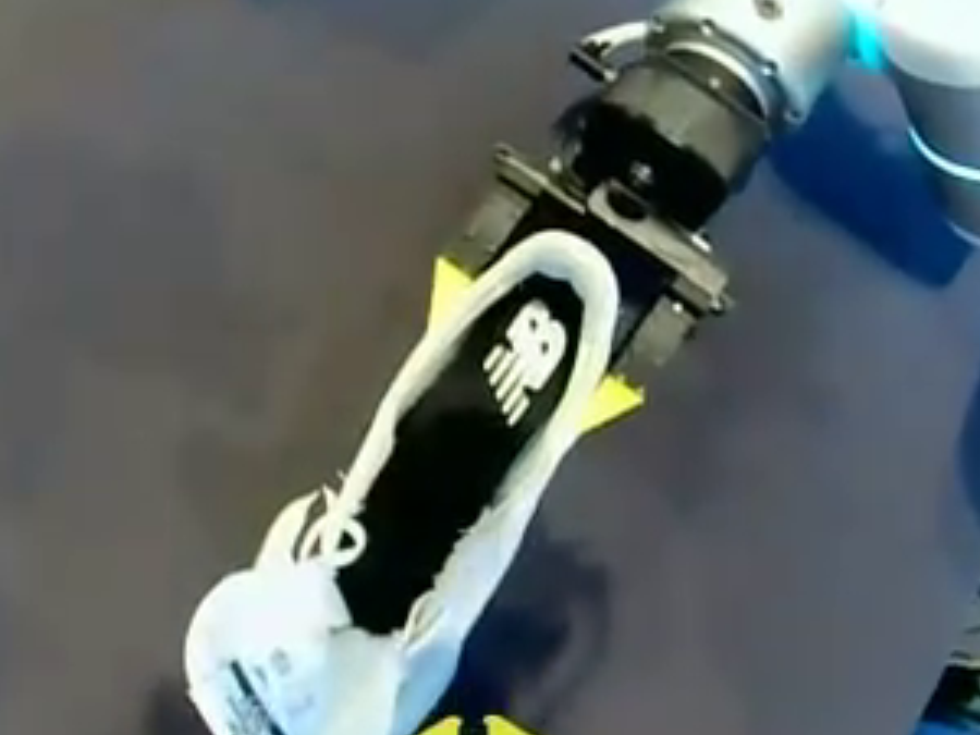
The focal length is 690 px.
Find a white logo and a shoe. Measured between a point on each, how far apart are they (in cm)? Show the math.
White logo: pixel (524, 360), depth ≈ 32.8 cm
Shoe: pixel (347, 602), depth ≈ 26.1 cm
Difference in the image plane ≈ 12.5 cm
Depth difference = 32.8 - 26.1 = 6.7 cm
Distance = √(difference in the image plane² + depth difference²) = √(12.5² + 6.7²) = 14.2 cm
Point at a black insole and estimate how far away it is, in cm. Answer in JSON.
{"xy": [429, 498], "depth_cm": 27.3}
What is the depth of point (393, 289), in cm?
36.7
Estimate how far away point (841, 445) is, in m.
0.380
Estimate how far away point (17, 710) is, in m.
0.322
